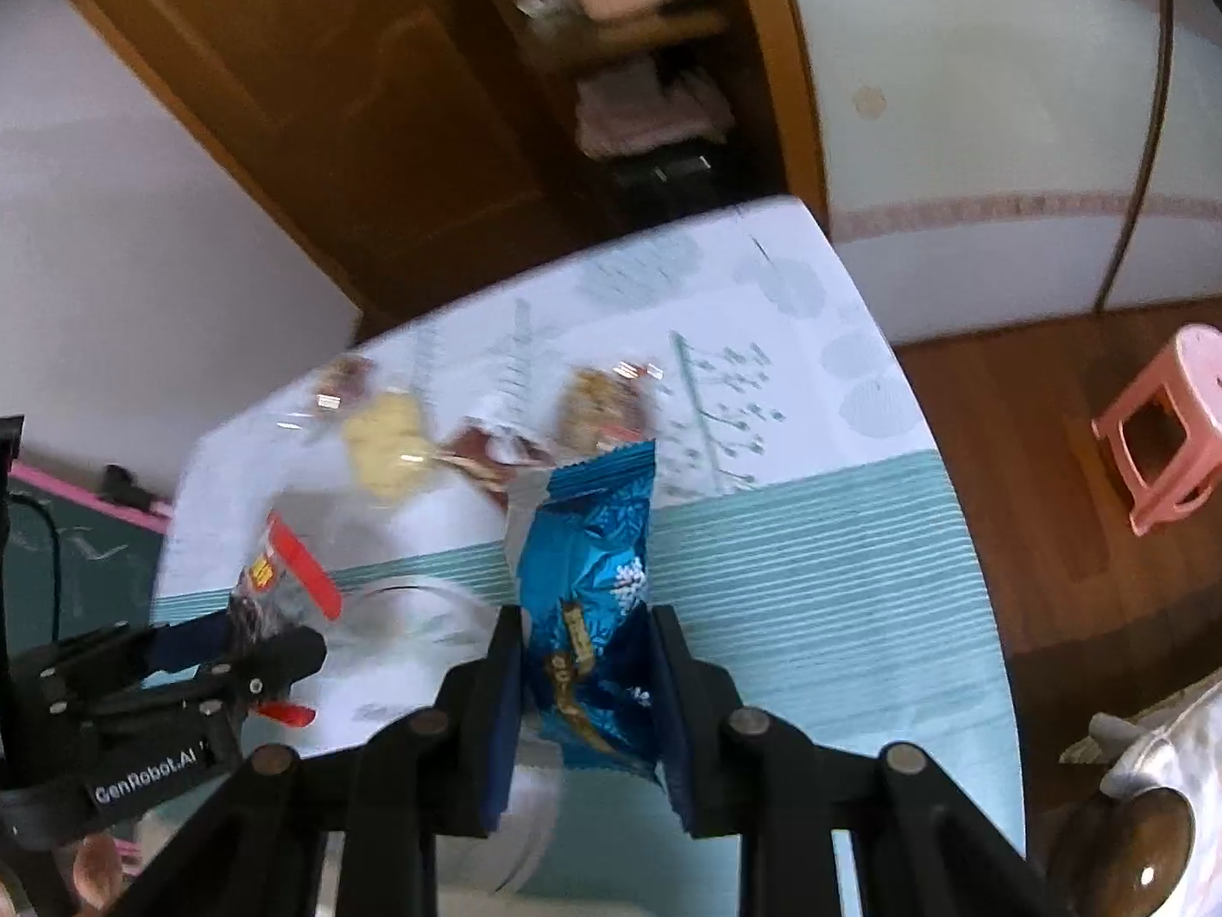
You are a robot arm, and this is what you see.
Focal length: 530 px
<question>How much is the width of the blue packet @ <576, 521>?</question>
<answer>28 mm</answer>
